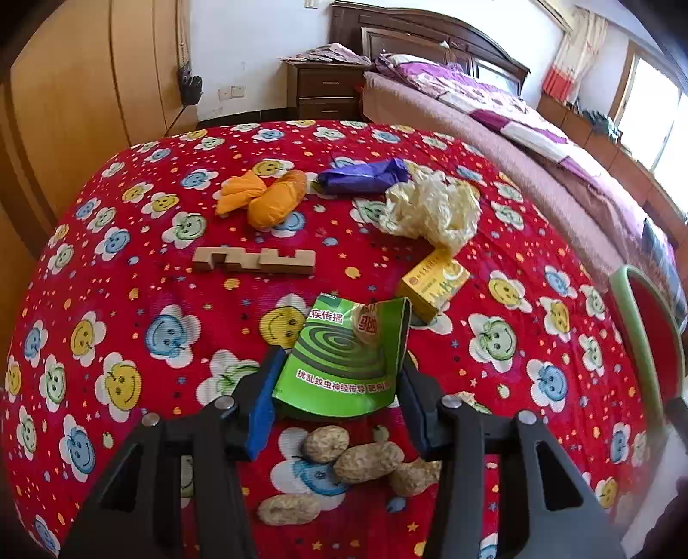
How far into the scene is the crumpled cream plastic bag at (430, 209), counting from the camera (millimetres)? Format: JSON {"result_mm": 154}
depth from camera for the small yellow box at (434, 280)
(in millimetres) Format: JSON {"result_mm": 142}
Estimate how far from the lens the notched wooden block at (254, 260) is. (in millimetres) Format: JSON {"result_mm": 154}
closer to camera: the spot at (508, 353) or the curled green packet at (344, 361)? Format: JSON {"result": "curled green packet at (344, 361)"}
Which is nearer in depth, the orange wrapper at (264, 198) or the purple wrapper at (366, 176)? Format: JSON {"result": "orange wrapper"}
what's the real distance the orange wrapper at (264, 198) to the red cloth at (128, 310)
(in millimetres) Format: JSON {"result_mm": 117}
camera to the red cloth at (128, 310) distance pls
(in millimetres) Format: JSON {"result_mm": 127}
